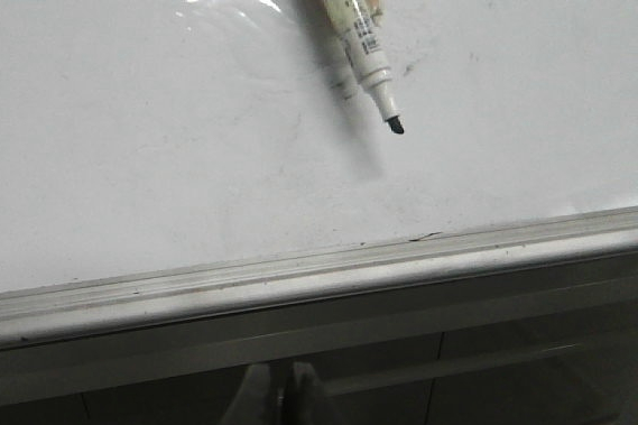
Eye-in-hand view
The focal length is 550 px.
Along the direction of approach, how far does the marker at x=350, y=17 lie ahead of the tips? [inches] Format: JSON
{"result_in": 5.8}
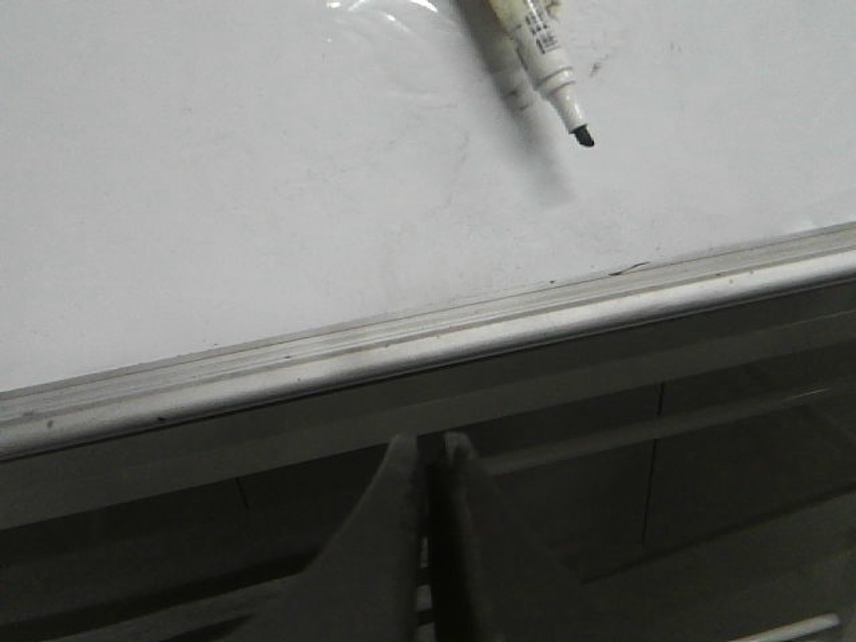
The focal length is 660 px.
Along the direction of approach, how far does the marker at x=524, y=19 lie ahead of the tips? [inches] Format: JSON
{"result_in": 5.6}
